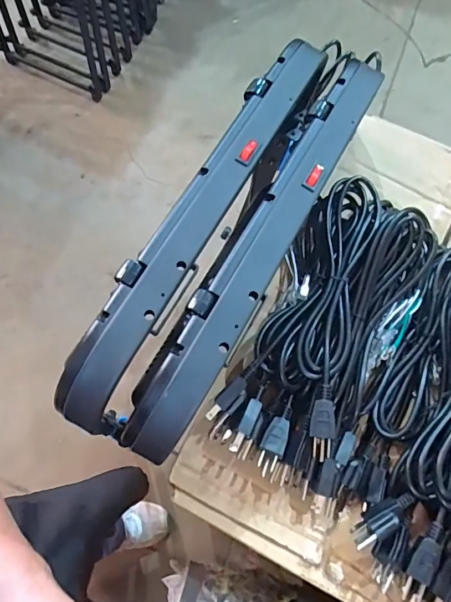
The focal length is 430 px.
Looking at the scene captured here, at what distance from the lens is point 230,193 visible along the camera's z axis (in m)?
0.398

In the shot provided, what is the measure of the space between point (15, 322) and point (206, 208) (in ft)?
4.223

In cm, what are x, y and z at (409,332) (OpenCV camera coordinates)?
(20.6, 3.5, 48.1)

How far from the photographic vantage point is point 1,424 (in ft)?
4.848

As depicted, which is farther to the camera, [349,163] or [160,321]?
[349,163]

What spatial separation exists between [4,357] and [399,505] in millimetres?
1394

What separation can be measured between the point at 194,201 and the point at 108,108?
157.7 centimetres

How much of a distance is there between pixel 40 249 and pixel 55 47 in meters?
0.983

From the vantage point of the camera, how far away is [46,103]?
5.993ft

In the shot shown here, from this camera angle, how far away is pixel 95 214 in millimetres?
1587

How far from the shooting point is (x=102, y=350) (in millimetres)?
343

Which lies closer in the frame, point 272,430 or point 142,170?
point 272,430

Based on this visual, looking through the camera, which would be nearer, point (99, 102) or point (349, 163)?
point (349, 163)

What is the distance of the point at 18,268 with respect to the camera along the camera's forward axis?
5.038 feet

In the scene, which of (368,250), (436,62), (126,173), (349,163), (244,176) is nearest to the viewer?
(244,176)

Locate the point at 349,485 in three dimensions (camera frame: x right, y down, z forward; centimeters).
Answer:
(12.4, 18.4, 43.0)

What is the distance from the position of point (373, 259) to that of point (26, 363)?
130.5cm

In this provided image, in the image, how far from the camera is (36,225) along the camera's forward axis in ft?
5.239

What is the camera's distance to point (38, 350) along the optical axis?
4.668ft

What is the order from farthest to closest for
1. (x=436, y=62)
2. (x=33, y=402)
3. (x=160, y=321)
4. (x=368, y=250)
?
(x=436, y=62) → (x=33, y=402) → (x=368, y=250) → (x=160, y=321)

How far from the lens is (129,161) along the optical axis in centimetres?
163.2

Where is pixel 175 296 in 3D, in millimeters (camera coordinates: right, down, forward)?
(-43, -4, 368)

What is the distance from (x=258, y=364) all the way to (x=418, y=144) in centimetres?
38.0
